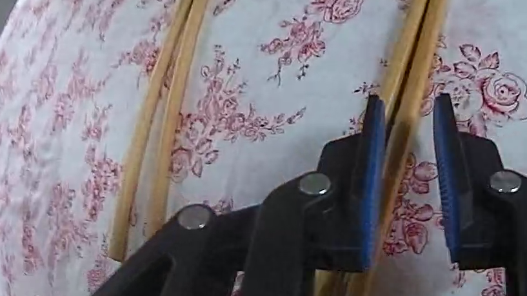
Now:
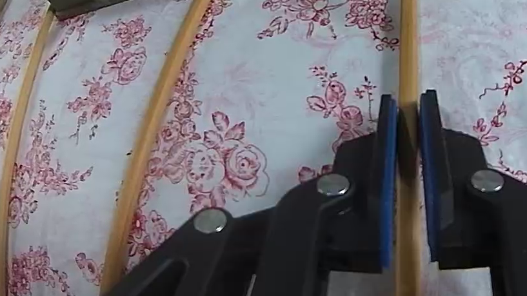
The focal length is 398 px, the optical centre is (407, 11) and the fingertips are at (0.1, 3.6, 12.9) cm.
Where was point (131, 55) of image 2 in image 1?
out of view
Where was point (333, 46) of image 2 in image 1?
out of view
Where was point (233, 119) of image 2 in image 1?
[485, 50]
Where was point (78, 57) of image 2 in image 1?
out of view
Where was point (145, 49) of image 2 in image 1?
out of view
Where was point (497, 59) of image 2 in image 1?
out of view
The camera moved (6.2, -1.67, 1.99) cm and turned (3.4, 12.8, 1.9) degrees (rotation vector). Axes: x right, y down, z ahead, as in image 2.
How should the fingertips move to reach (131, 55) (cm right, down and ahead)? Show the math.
In image 1: out of view, so can't triangulate
Depth ~ 15.8 cm
Right of the camera ~ -13.4 cm
Down from the camera ~ 2.2 cm
From the fingertips = (right, down, depth) - fingertips = (-13.4, 2.2, 15.8) - (0.1, 3.6, 12.9) = (-13.5, -1.4, 2.9) cm
Would the fingertips close on that exact spot? no
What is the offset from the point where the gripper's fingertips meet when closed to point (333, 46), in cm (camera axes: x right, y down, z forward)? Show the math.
In image 1: out of view, so can't triangulate
Depth ~ 15.4 cm
Right of the camera = (x - centre x) * depth / focal length = (333 - 407) * 15.4 / 398 = -2.9 cm
Down from the camera = (y - centre y) * depth / focal length = (46 - 11) * 15.4 / 398 = 1.4 cm
From the fingertips = (right, down, depth) - fingertips = (-2.9, 1.4, 15.4) - (0.1, 3.6, 12.9) = (-3.0, -2.2, 2.5) cm
Would the fingertips close on that exact spot? no
